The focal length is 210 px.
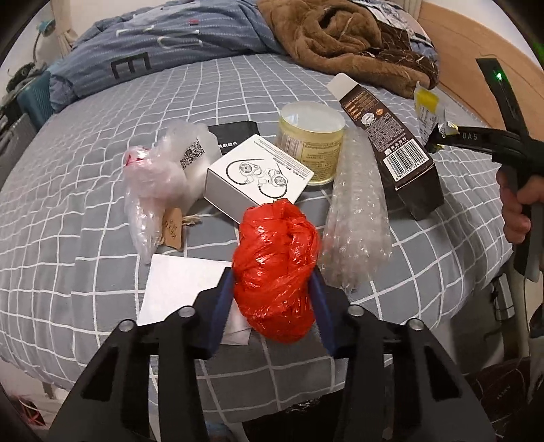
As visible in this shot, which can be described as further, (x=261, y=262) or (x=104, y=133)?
(x=104, y=133)

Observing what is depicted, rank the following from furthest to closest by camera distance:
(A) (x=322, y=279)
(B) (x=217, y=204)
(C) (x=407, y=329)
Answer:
(B) (x=217, y=204), (A) (x=322, y=279), (C) (x=407, y=329)

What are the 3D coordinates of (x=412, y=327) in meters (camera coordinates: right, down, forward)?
(0.056, 0.041, 0.060)

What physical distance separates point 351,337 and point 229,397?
0.402ft

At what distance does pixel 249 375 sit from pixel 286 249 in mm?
102

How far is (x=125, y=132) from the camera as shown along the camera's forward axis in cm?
27.9

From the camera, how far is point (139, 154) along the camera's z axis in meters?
0.138

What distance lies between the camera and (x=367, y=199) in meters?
0.125

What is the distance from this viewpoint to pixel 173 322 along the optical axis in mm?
68

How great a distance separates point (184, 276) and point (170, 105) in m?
0.354

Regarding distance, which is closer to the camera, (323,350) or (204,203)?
(323,350)

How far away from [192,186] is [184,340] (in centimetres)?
15.0

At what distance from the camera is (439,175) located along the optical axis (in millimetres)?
260

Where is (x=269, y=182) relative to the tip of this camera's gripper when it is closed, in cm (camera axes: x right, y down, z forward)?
(0.0, -6.7, 3.5)

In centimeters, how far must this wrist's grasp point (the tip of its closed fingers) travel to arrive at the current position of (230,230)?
7.2

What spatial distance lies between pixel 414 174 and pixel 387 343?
140mm

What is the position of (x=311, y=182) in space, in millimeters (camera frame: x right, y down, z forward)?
(43, -42, 211)

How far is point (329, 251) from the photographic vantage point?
121 mm

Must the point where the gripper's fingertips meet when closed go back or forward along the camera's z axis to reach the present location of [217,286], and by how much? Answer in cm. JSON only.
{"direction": "back", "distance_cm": 3.4}

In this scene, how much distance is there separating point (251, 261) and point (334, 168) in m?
0.149

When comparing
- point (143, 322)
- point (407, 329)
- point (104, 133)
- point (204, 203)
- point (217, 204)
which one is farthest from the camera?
point (104, 133)

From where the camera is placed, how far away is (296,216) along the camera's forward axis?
0.416 feet

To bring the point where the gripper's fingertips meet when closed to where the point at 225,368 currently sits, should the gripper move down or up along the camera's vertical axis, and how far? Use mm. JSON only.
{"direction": "down", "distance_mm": 73}

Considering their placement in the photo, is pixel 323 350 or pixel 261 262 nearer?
pixel 261 262

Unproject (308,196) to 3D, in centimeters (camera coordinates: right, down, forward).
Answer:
(3.9, -2.8, 21.2)

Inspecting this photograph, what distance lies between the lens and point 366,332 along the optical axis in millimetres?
62

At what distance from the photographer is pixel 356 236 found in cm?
11.2
